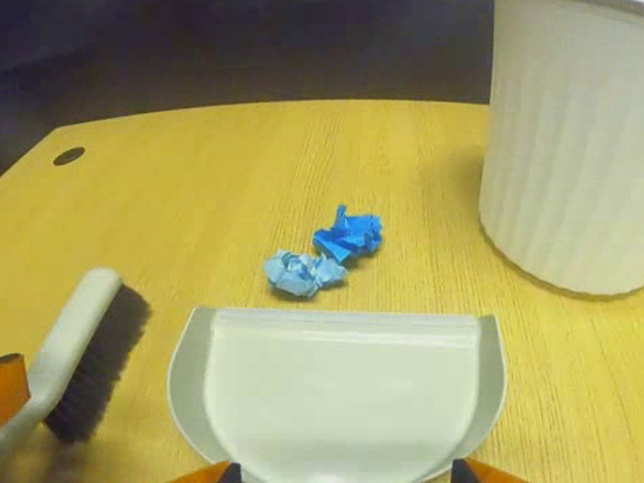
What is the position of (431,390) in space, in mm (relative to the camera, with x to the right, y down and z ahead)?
(65, 99, 238)

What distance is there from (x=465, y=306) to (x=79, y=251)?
0.343 m

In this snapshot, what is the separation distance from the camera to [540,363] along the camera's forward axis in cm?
24.9

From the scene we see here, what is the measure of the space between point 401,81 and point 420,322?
1.418ft

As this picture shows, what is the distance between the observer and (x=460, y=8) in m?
0.474

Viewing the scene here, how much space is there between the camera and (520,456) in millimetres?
201

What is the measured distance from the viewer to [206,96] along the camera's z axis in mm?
604

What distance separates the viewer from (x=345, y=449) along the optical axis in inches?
8.40

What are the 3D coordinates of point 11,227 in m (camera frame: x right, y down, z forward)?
(-0.362, -0.030, 0.416)

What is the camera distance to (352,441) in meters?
0.217

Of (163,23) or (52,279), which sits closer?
(52,279)

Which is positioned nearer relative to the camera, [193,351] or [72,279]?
[193,351]

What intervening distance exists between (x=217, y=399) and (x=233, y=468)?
0.113 metres

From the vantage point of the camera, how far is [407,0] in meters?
0.477

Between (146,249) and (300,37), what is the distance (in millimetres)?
380

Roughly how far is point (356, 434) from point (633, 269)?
0.234 metres

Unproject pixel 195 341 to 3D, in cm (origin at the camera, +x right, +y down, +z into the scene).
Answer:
(-8.0, 7.0, 25.9)

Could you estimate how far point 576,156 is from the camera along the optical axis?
221 mm

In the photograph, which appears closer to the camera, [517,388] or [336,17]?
[517,388]

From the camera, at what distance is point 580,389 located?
22.9cm

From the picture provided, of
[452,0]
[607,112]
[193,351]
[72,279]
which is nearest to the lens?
[607,112]

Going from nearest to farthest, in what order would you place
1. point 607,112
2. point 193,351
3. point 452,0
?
point 607,112
point 193,351
point 452,0

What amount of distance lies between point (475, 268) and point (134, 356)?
10.39 inches
